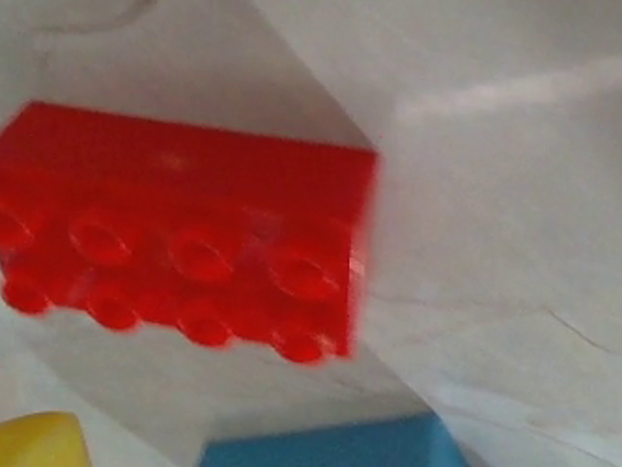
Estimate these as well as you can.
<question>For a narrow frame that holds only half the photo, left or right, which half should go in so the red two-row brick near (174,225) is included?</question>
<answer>Left</answer>
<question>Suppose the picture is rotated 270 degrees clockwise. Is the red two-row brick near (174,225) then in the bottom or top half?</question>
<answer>Bottom</answer>
